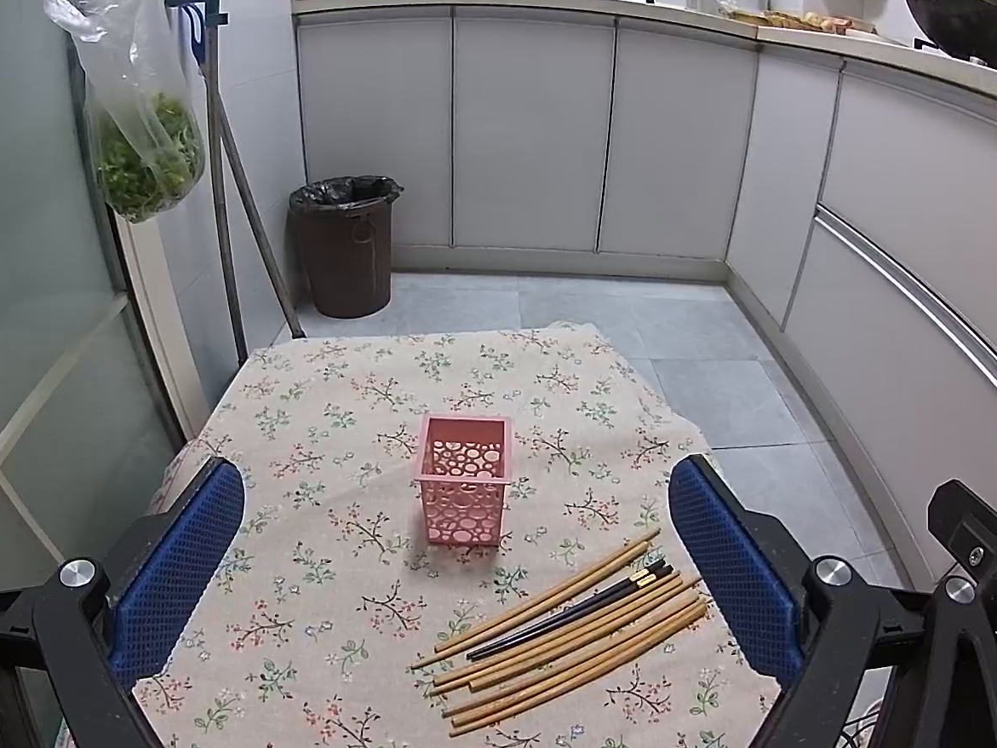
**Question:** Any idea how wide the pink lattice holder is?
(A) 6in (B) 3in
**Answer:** B

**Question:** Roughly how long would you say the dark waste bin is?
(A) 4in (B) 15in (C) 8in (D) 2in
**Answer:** B

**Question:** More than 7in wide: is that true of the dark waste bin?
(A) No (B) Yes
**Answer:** B

